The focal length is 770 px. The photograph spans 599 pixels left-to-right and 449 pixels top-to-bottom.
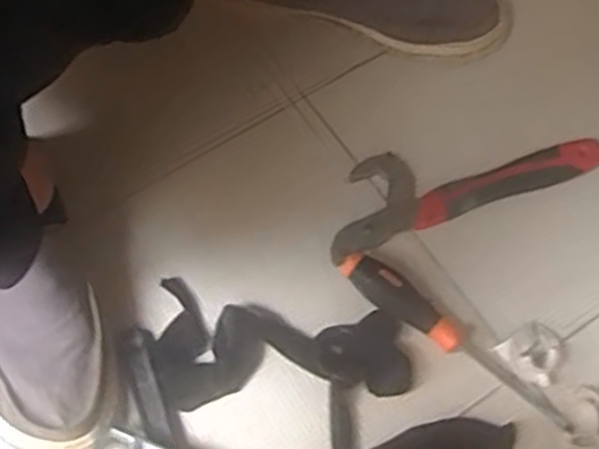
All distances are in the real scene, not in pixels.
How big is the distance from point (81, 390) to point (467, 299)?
11.67 inches

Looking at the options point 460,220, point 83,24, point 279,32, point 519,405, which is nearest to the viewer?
point 83,24

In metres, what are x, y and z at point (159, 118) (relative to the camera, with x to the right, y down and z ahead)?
(-0.122, -0.092, 0.670)

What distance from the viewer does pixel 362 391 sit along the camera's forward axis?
1.860ft

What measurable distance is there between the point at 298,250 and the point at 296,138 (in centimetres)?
10.3

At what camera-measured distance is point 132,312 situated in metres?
0.600

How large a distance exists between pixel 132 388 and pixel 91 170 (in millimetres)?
184

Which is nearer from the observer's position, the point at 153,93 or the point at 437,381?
the point at 437,381

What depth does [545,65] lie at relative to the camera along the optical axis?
699mm

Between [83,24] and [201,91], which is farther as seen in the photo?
[201,91]

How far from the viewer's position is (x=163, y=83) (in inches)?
26.74

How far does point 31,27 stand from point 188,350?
26.4 centimetres

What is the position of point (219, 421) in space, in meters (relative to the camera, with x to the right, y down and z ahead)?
(-0.059, 0.145, 0.565)

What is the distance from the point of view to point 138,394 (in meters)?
0.569

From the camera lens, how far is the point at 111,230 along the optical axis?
2.041 ft

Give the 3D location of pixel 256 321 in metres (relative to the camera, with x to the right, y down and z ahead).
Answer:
(-0.032, 0.074, 0.586)

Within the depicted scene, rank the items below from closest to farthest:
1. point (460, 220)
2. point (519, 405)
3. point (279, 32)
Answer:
1. point (519, 405)
2. point (460, 220)
3. point (279, 32)

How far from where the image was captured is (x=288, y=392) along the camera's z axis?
57.4 centimetres

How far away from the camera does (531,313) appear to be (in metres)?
0.596

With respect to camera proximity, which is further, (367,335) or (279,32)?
(279,32)

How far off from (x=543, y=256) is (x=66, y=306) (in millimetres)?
374

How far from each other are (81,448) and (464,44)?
45.6cm

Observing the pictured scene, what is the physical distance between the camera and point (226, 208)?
2.143ft
